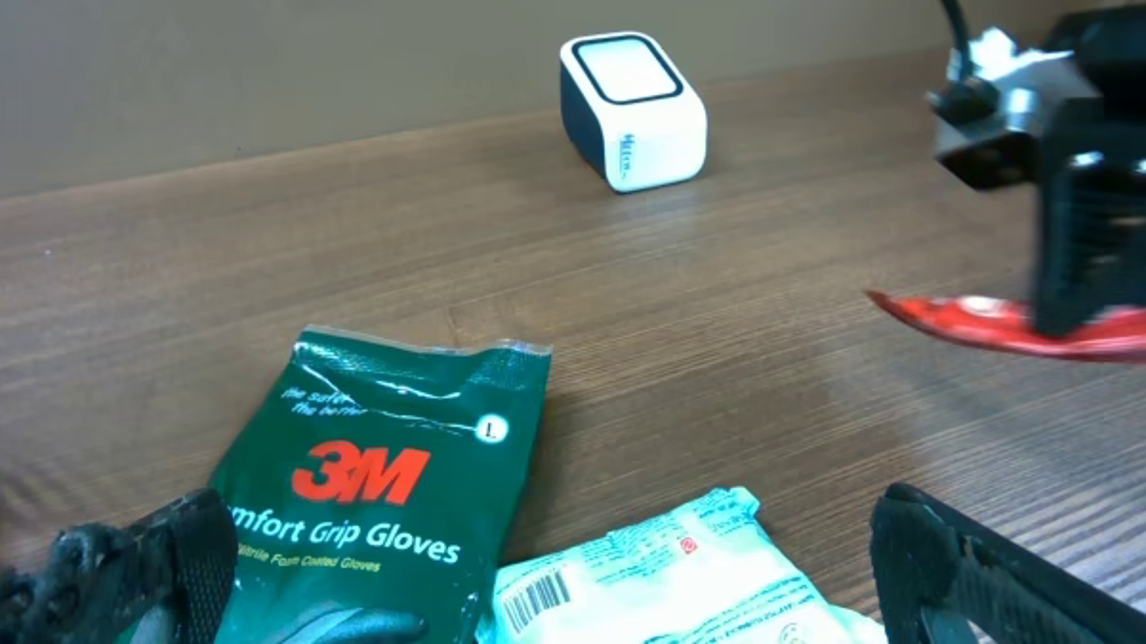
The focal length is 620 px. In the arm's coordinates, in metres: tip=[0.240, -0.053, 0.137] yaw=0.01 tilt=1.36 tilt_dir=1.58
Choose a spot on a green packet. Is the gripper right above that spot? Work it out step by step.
Green packet: at (374, 465)
Where the gripper would land: below the picture
Offset right in the picture: about -0.079 m
Offset up in the picture: about 0.110 m
Picture right, in the arm's axes = (cos(yaw), sin(yaw)) = (cos(0.01), sin(0.01)) = (1.000, 0.010)
Picture up, in the arm's axes = (-sin(yaw), cos(yaw)) = (-0.010, 1.000)
Move = offset right * picture right + offset up * picture up = -0.079 * (1.000, 0.010) + 0.110 * (-0.010, 1.000) = (-0.080, 0.109) m
New position = tip + move = (0.240, -0.053) + (-0.080, 0.109) = (0.160, 0.056) m
Length of the move = sqrt((-0.080)^2 + 0.109^2) = 0.135 m
Lined up (within 0.02 m)? 0.135 >= 0.02, so no
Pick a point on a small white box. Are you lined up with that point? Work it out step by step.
Small white box: at (634, 109)
Where the gripper would land: below the picture
Offset right in the picture: about 0.056 m
Offset up in the picture: about 0.397 m
Picture right, in the arm's axes = (cos(yaw), sin(yaw)) = (cos(0.01), sin(0.01)) = (1.000, 0.010)
Picture up, in the arm's axes = (-sin(yaw), cos(yaw)) = (-0.010, 1.000)
Move = offset right * picture right + offset up * picture up = 0.056 * (1.000, 0.010) + 0.397 * (-0.010, 1.000) = (0.052, 0.398) m
New position = tip + move = (0.240, -0.053) + (0.052, 0.398) = (0.292, 0.345) m
Length of the move = sqrt(0.052^2 + 0.398^2) = 0.401 m
Lined up (within 0.02 m)? 0.401 >= 0.02, so no
